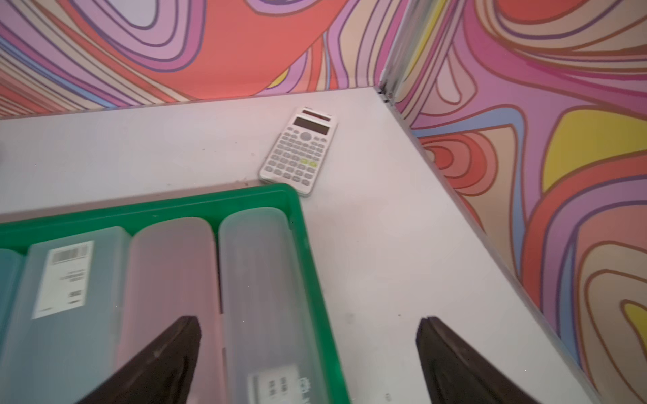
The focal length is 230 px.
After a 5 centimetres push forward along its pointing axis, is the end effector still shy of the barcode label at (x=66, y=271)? yes
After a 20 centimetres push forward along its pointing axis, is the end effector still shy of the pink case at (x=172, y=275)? no
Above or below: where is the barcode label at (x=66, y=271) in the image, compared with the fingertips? above
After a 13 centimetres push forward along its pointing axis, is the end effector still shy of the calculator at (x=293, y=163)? yes
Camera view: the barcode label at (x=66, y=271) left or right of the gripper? left
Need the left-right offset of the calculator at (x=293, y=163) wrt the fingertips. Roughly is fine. 4 centimetres to the left
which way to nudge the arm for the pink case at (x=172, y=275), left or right left
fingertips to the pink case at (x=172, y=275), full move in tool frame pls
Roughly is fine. 14 centimetres to the left, 6 centimetres down, 10 centimetres forward
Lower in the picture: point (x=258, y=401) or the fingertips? point (x=258, y=401)
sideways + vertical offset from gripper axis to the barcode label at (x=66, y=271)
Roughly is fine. 23 centimetres to the left, 6 centimetres down
